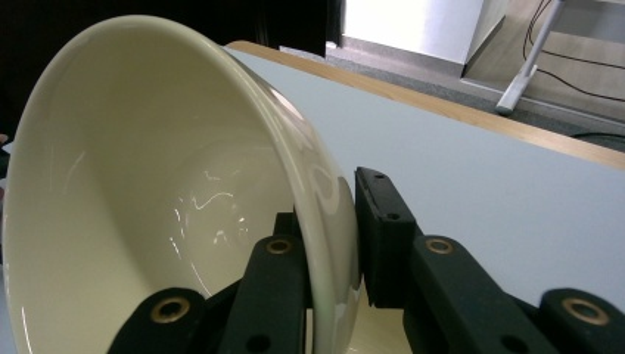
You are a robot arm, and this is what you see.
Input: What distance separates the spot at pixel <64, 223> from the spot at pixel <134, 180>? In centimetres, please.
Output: 3.8 cm
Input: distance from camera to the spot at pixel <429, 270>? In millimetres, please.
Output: 62 mm
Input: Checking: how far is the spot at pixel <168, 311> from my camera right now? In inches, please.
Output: 2.3 in
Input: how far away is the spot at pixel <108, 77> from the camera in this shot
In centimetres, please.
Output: 12.5 cm
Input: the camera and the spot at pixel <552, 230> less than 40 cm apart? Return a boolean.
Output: True
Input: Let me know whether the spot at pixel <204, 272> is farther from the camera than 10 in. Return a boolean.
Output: False
